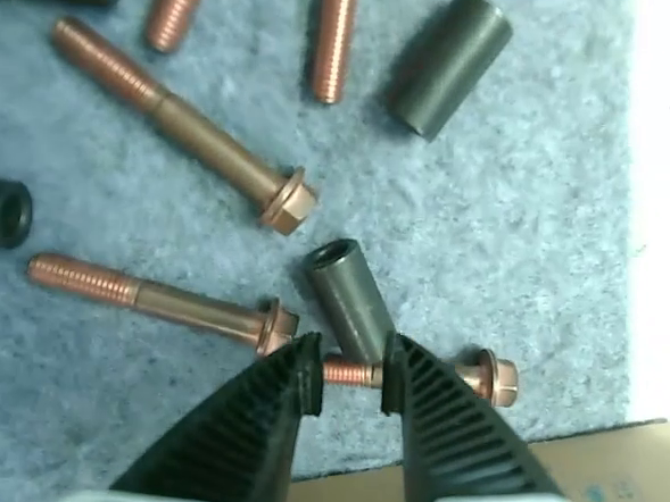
Query: Looking at this photo, what's the depth of the cardboard box at 636,463? I need it in centimeters. Answer in JSON.
Result: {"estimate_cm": 16.4}
Query: Depth of point 271,177 from the viewer? I need it in centimeters. Answer in JSON.
Result: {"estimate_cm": 13.6}
Query: Which is nearer to us in this shot, point 126,427 or point 495,418? Answer in JSON.
Result: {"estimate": "point 495,418"}
Query: depth from camera for point 306,227
I need it in centimeters. Answer in JSON.
Result: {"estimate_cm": 15.1}
Query: Give the depth of point 357,38 relative to the camera. I need it in centimeters. Answer in JSON.
Result: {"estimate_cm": 13.5}
Query: Checking: how far is point 328,205 from my camera right now? I need it in centimeters. Answer in JSON.
Result: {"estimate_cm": 14.9}
Query: What depth does the camera see point 615,291 at? I need it in centimeters. Answer in JSON.
Result: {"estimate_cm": 16.6}
Query: Now find how far point 357,38 is from the cardboard box at 636,463. I need it in centimeters. Answer in JSON.
Result: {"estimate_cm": 15.9}
